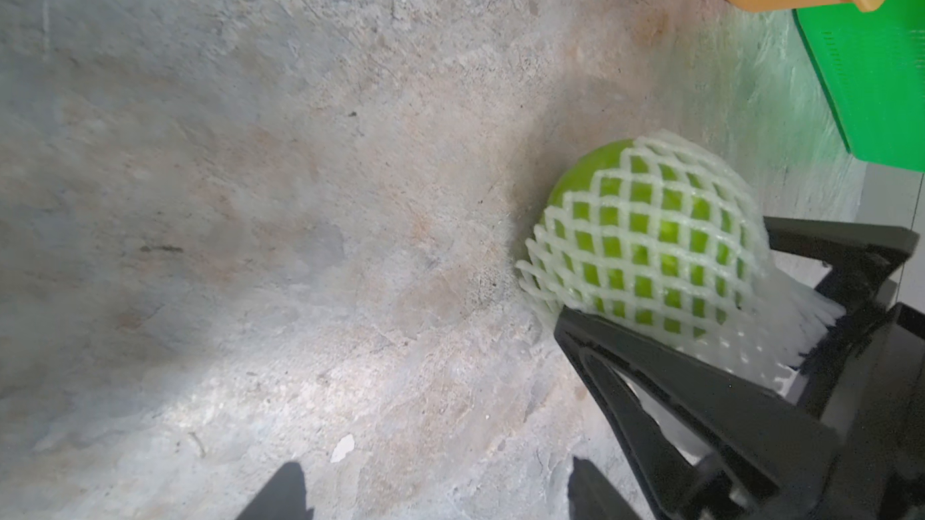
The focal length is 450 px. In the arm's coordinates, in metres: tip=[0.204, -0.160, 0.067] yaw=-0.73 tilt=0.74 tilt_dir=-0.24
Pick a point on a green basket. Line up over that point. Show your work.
Green basket: pixel (896, 60)
Spot straight below the gripper: (329, 373)
Gap right in the picture ≈ 0.403 m
Gap up in the picture ≈ 0.121 m
Picture right, in the arm's axes = (cos(yaw), sin(yaw)) = (cos(-0.73), sin(-0.73)) = (0.745, -0.667)
Picture up, in the arm's axes = (-sin(yaw), cos(yaw)) = (0.667, 0.745)
Move = gap right × picture right + gap up × picture up = 0.403 × (0.745, -0.667) + 0.121 × (0.667, 0.745) = (0.381, -0.179) m
Target = tip + move = (0.204, -0.160) + (0.381, -0.179) = (0.585, -0.339) m
Length of the move = √(0.381² + (-0.179)²) = 0.421 m
Lined up before the move (within 0.02 m)? 0.421 ≥ 0.02, so no
